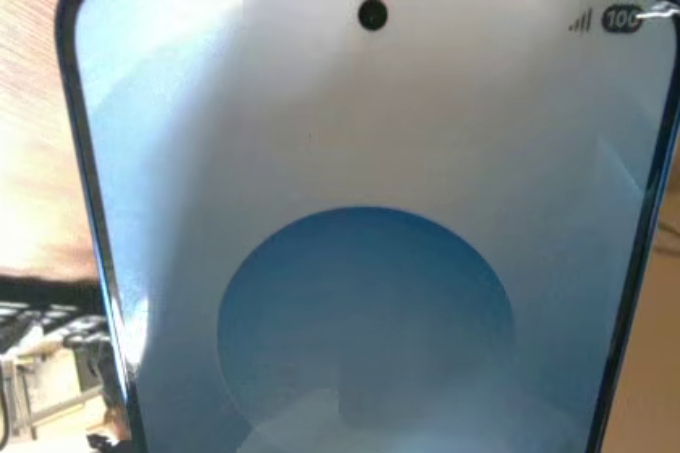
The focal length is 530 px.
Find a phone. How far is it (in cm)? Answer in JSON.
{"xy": [374, 164], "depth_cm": 6.6}
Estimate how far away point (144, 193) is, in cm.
6.8
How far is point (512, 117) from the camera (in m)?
0.064
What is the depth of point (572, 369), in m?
0.077
